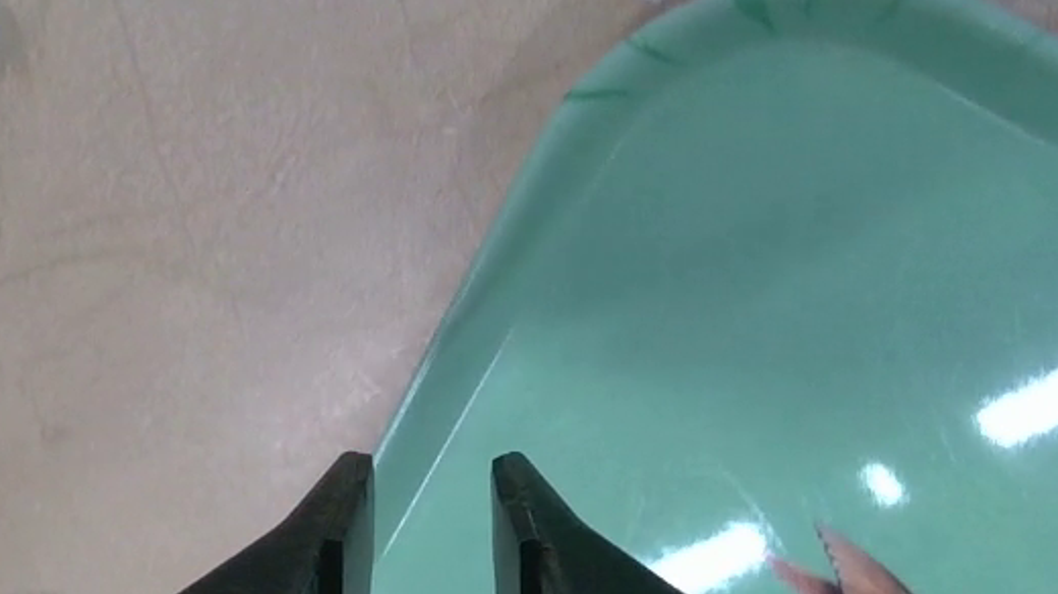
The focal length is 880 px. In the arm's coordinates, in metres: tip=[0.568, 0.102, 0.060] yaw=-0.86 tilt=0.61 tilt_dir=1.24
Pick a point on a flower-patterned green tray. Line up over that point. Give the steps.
Flower-patterned green tray: at (871, 300)
Going straight down, the gripper lands at: (490, 397)
Offset right in the image ≈ 0.068 m
Offset up in the image ≈ 0.027 m
Image right, in the arm's axes = (cos(yaw), sin(yaw)) = (cos(-0.86), sin(-0.86)) = (0.652, -0.758)
Image up, in the arm's axes = (-sin(yaw), cos(yaw)) = (0.758, 0.652)
Move = offset right × image right + offset up × image up = 0.068 × (0.652, -0.758) + 0.027 × (0.758, 0.652) = (0.065, -0.034) m
New position = tip + move = (0.568, 0.102) + (0.065, -0.034) = (0.633, 0.068) m
Distance to move = √(0.065² + (-0.034)²) = 0.073 m
Lined up before the move (within 0.02 m)? 0.073 ≥ 0.02, so no
